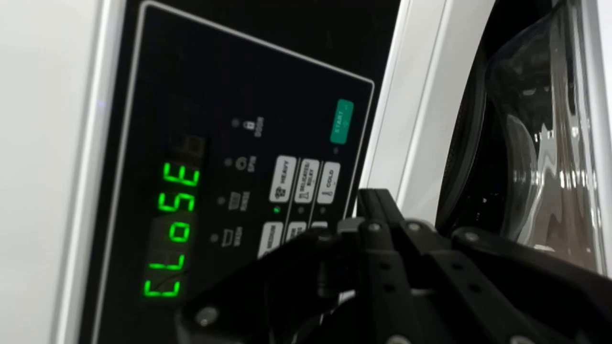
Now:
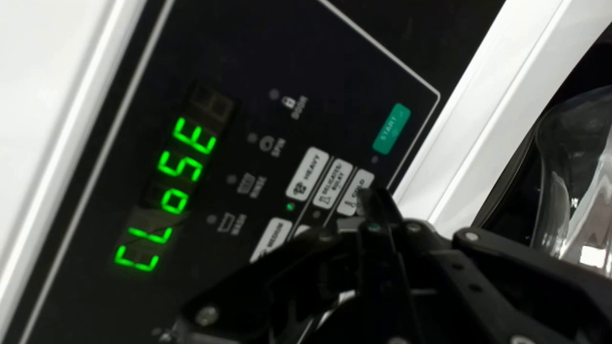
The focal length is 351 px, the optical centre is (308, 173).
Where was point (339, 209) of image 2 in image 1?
[319, 200]
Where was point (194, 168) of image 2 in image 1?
[188, 200]
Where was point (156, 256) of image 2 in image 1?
[177, 282]
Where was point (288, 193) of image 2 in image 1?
[271, 199]
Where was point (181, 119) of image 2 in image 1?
[167, 164]
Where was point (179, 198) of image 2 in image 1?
[182, 228]
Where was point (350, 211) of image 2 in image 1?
[328, 200]
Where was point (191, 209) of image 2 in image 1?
[195, 234]
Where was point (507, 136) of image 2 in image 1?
[446, 98]
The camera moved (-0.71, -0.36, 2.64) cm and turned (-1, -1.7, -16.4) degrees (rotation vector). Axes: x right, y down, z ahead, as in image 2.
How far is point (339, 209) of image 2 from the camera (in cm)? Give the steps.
Same point in image 1: (319, 200)
Lens distortion: small
Corrected for the turn = (319, 200) rotated by (1, 1.7, 16.4) degrees = (322, 197)
Parallax in x = 322 - 339 = -17 px
Pixels from centre = 322 - 308 = 14 px
Depth = (focal length * move right - pixels from centre * move ahead) / parallax = (351 * (-0.71) - 14 * 2.64) / (-17) = (-249.21 - 36.96) / (-17) = -286.17 / (-17) = 16.8 cm
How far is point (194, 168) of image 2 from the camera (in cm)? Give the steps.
Same point in image 1: (188, 200)
Lens distortion: small
Corrected for the turn = (188, 200) rotated by (1, 1.7, 16.4) degrees = (198, 161)
Parallax in y = 161 - 168 = -7 px, too small to triangulate
Depth by eye: about 12.4 cm
